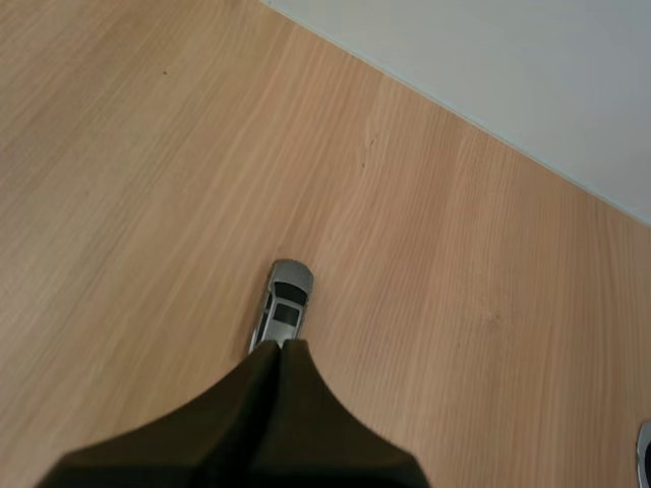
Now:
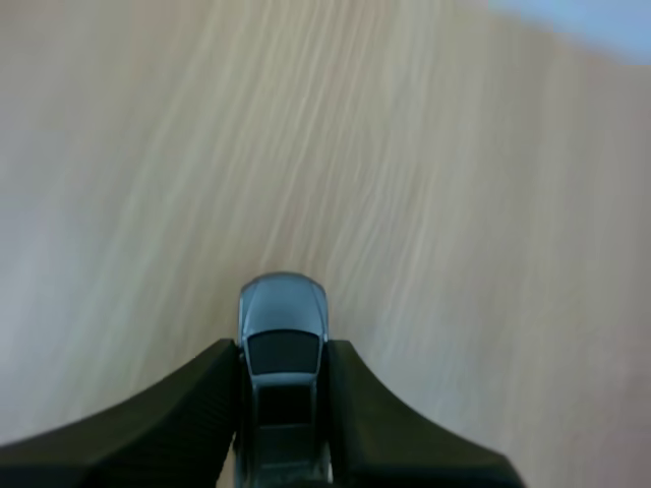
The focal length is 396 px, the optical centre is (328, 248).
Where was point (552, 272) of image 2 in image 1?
[450, 254]
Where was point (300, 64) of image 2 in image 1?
[317, 118]
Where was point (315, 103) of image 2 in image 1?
[324, 140]
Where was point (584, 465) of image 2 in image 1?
[460, 361]
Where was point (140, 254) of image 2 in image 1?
[221, 204]
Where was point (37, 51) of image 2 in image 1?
[173, 86]
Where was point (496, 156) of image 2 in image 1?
[423, 185]
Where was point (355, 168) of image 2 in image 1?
[344, 179]
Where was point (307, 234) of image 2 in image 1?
[315, 209]
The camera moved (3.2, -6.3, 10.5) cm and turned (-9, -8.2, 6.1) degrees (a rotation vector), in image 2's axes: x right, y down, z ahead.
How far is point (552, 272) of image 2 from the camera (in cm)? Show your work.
Same point in image 1: (450, 254)
Lens distortion: small
With the camera's turn undone = (450, 254) rotated by (9, 8.2, -6.1) degrees = (514, 173)
Disparity in y = 173 - 272 = -99 px
Pixels from centre = 173 - 248 = -75 px
Depth = (focal length × move down - pixels from centre × move ahead) / disparity = (396 × (-6.3) - (-75) × 10.5) / (-99) = (-2494.8 - (-787.5)) / (-99) = -1707.3 / (-99) = 17.2 cm
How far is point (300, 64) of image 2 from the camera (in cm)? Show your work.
Same point in image 1: (317, 118)
Lens distortion: small
With the camera's turn undone = (317, 118) rotated by (9, 8.2, -6.1) degrees = (357, 43)
Disparity in x = 357 - 300 = 57 px
Pixels from centre = 357 - 328 = 29 px
Depth = (focal length × move right - pixels from centre × move ahead) / disparity = (396 × 3.2 - 29 × 10.5) / 57 = (1267.2 - 304.5) / 57 = 962.7 / 57 = 16.9 cm
